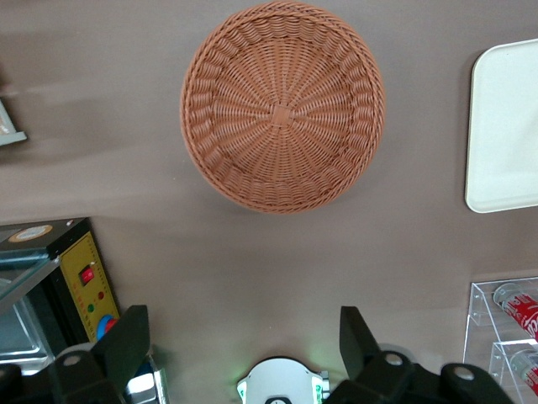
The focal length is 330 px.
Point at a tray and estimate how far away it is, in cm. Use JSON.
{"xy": [504, 126], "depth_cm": 51.9}
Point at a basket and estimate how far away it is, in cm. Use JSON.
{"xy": [283, 105], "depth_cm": 49.9}
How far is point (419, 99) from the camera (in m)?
0.508
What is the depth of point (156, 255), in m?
0.615
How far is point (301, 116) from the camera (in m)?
0.504
